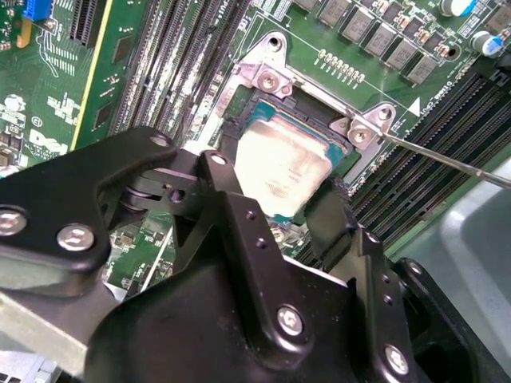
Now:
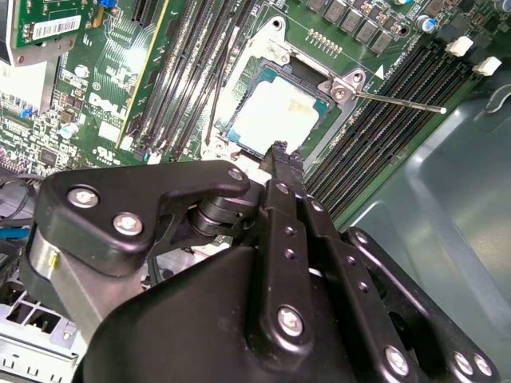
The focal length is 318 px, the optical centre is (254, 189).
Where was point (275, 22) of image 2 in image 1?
[273, 40]
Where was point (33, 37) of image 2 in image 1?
out of view
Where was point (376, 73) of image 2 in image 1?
[410, 109]
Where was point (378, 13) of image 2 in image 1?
[418, 28]
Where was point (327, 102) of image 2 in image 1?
[343, 147]
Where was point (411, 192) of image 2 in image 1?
[452, 263]
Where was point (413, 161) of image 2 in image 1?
[452, 216]
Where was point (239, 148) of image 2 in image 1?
hidden
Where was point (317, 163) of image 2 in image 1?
hidden
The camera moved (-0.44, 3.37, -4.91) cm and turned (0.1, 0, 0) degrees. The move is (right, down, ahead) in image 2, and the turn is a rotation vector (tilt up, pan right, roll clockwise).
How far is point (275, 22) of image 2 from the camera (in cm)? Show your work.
In image 1: (273, 40)
Lens distortion: small
Without the rotation = (273, 40) rotated by (-0.1, 0, 0) degrees = (273, 41)
Disparity in y = 41 - 22 = 19 px
Pixels from centre = 41 - 189 = -148 px
Depth = (focal length * move down - pixels from centre * move ahead) / disparity = (318 * 3.37 - (-148) * (-4.91)) / 19 = (1071.66 - 726.68) / 19 = 344.98 / 19 = 18.2 cm
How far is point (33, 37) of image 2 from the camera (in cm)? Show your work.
In image 1: out of view, so can't triangulate
Depth by eye ~ 13.0 cm
